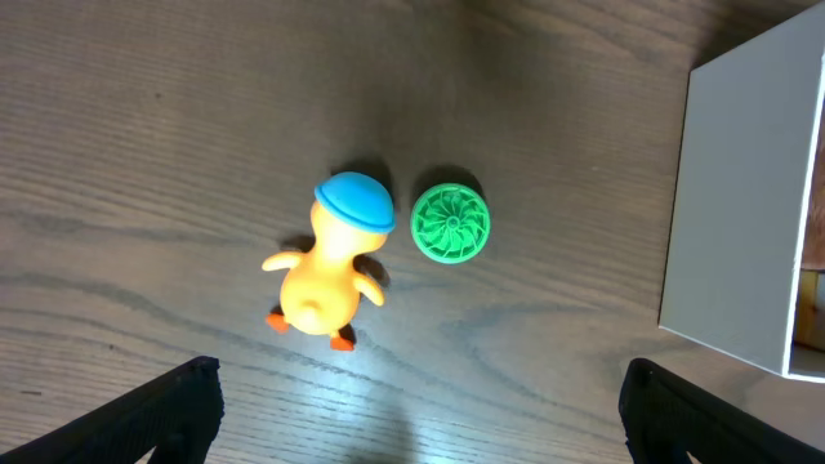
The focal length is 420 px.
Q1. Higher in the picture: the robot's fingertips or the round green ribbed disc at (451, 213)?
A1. the round green ribbed disc at (451, 213)

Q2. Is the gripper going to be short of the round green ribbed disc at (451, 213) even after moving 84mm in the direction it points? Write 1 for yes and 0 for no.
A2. 1

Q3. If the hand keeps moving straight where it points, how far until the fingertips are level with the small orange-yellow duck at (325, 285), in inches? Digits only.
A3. 5.6

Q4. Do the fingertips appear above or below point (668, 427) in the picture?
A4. above

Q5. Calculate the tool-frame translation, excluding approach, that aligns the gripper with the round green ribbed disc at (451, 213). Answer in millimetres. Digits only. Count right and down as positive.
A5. 24, 35

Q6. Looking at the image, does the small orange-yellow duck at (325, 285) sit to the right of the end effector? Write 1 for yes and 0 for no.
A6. 0

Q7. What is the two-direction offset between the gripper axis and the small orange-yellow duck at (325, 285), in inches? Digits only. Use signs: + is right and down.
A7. -2.1, 2.7

